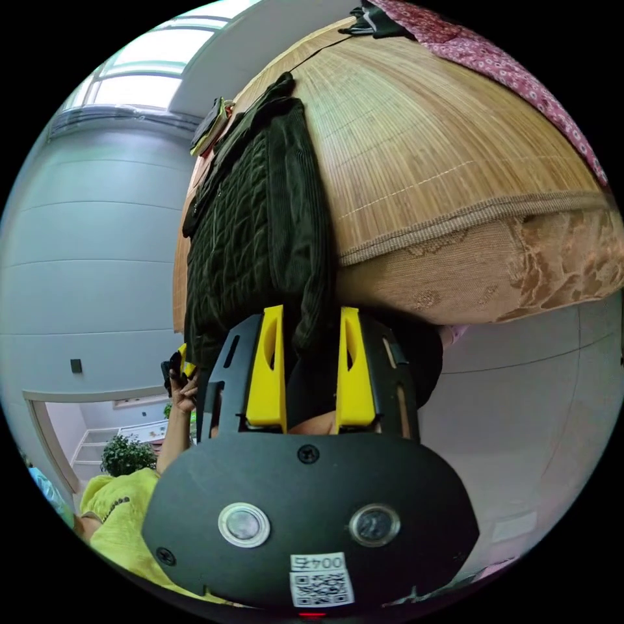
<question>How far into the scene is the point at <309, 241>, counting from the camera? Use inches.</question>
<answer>approximately 5 inches</answer>
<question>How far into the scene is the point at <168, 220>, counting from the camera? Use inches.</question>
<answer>approximately 41 inches</answer>
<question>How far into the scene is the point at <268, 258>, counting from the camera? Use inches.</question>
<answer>approximately 7 inches</answer>
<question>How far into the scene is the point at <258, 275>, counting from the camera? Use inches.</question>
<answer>approximately 8 inches</answer>
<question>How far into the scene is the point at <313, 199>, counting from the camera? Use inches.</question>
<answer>approximately 5 inches</answer>
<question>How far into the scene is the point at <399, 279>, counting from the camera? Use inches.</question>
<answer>approximately 5 inches</answer>
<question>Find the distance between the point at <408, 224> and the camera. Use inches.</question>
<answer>approximately 4 inches</answer>
